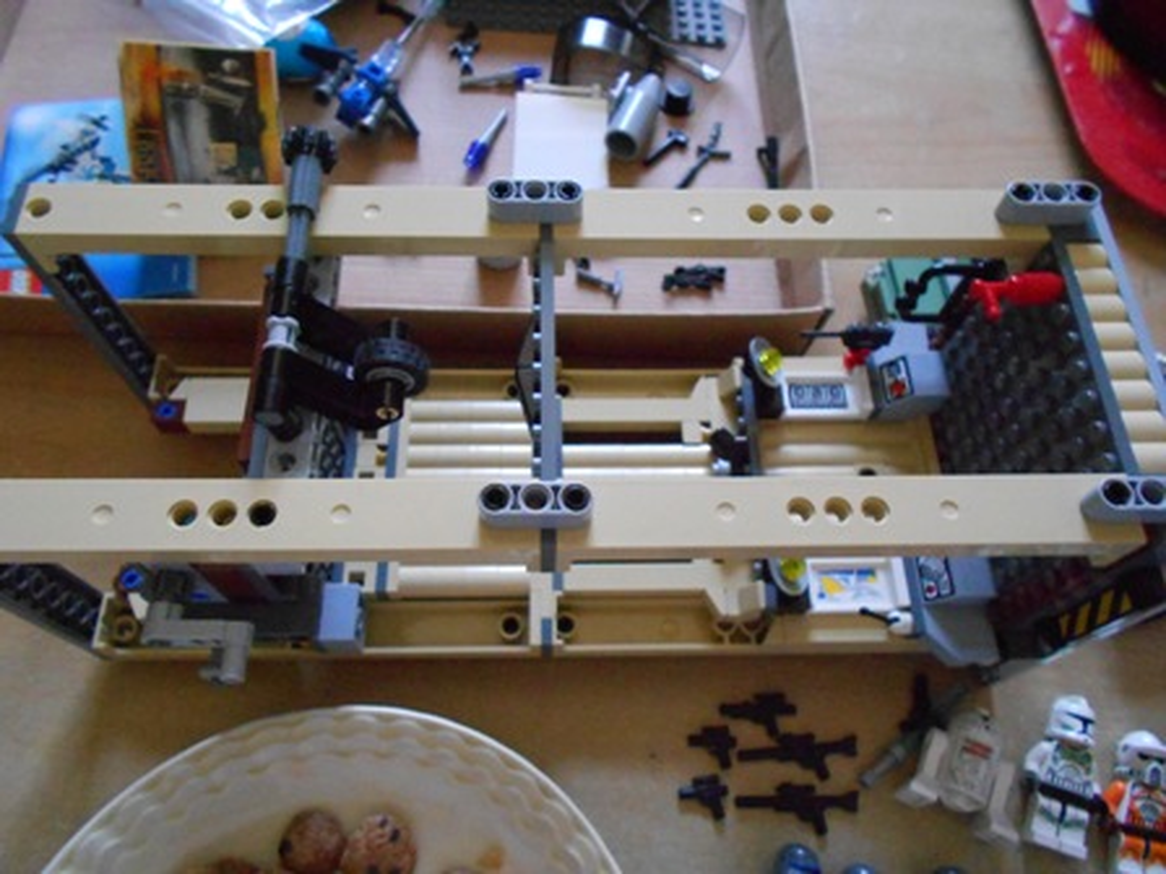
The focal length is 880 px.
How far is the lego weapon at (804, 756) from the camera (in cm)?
26.1
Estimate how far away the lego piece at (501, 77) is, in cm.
37.4
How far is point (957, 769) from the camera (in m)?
0.240
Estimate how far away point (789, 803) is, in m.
0.253
